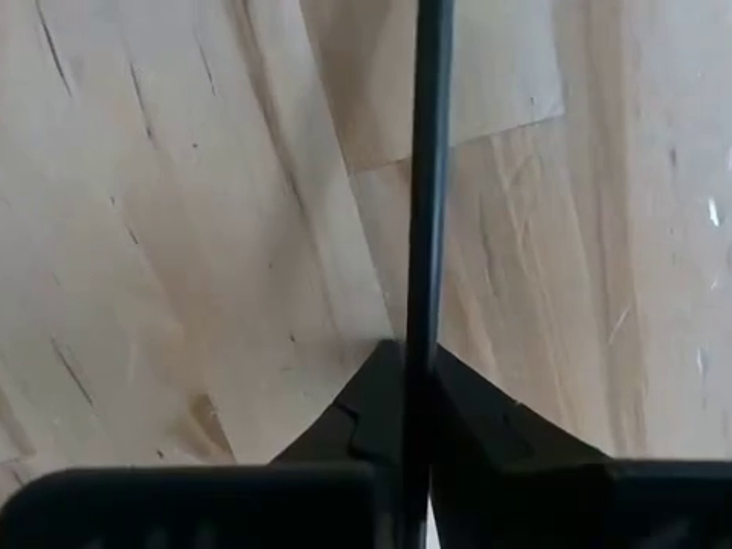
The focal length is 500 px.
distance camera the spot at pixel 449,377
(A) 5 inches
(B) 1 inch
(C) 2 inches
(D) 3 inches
(D)
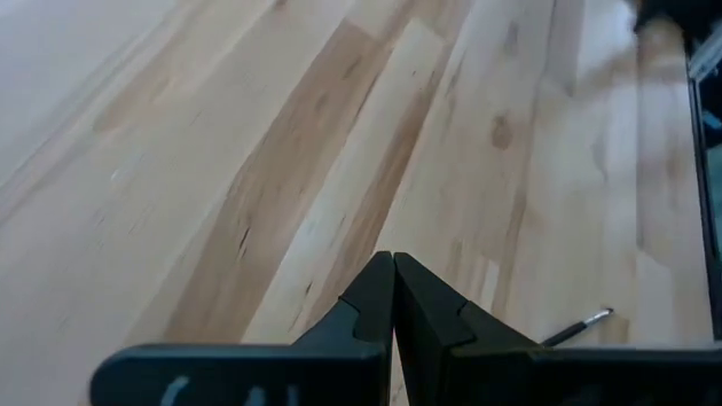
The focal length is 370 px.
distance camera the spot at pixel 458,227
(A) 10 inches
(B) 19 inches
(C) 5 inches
(A)
